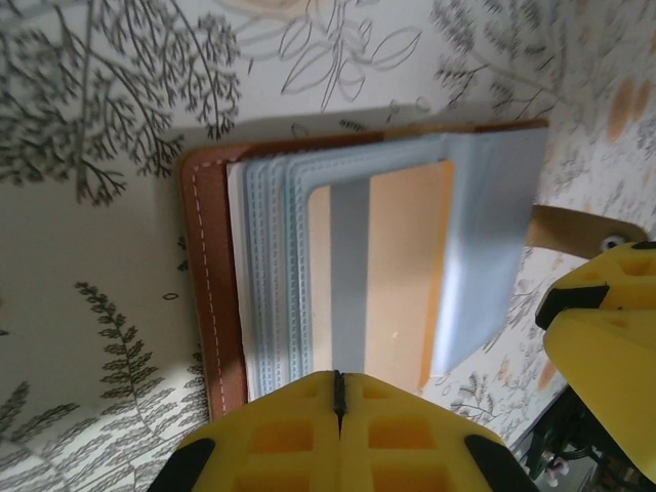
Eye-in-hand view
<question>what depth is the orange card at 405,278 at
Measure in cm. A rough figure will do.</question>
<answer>Approximately 12 cm.</answer>
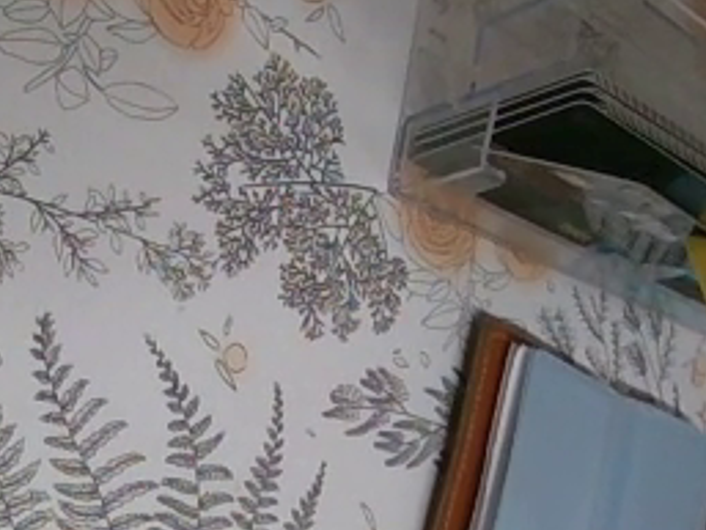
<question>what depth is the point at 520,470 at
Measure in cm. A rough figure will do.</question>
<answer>Approximately 34 cm.</answer>
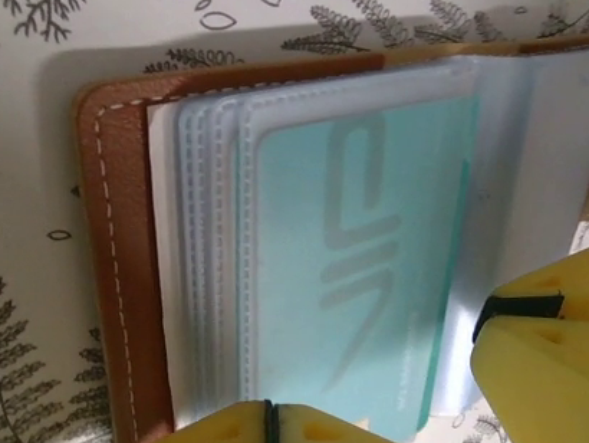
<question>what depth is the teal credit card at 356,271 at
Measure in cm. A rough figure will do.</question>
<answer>Approximately 11 cm.</answer>
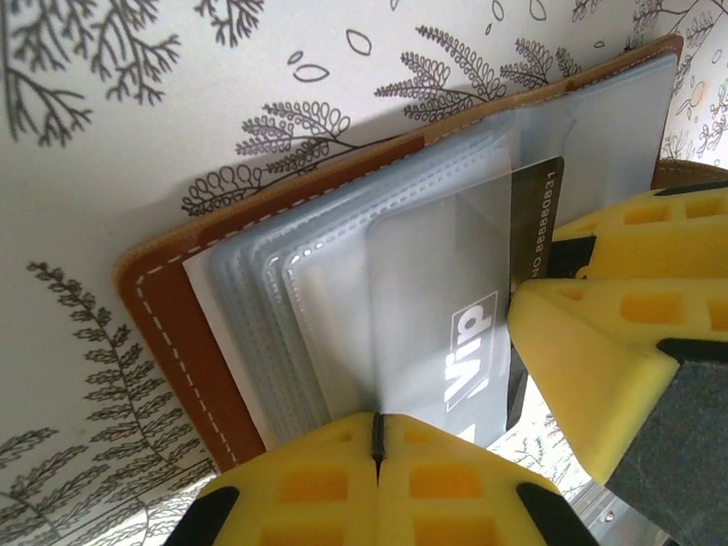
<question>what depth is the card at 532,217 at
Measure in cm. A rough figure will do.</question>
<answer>Approximately 10 cm.</answer>
